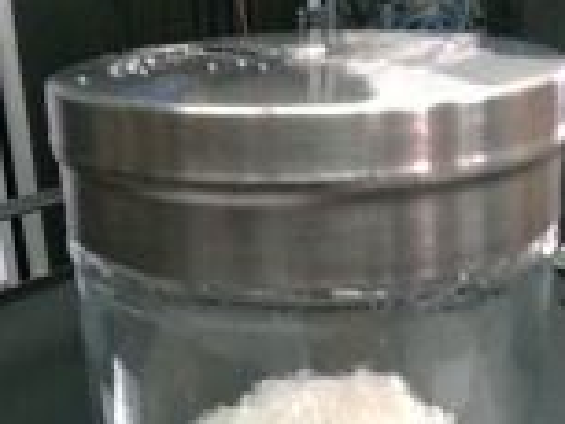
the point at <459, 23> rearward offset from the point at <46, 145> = 0.37 m
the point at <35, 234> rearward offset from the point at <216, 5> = 0.62 m
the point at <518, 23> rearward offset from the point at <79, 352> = 1.97 m
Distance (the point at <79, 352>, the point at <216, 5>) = 1.03 m
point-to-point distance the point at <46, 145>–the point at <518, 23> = 1.29 m
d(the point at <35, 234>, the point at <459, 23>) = 1.26 m
